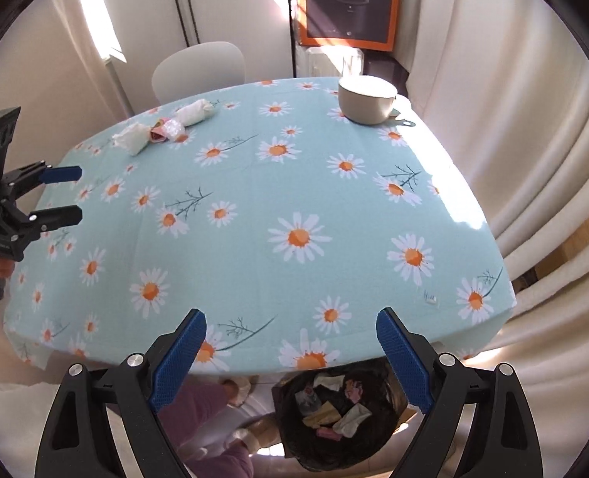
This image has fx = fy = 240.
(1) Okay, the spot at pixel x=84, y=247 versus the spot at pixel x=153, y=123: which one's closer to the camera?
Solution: spot at pixel x=84, y=247
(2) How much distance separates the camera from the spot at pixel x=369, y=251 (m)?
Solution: 0.250
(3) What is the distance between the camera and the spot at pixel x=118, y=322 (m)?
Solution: 0.214
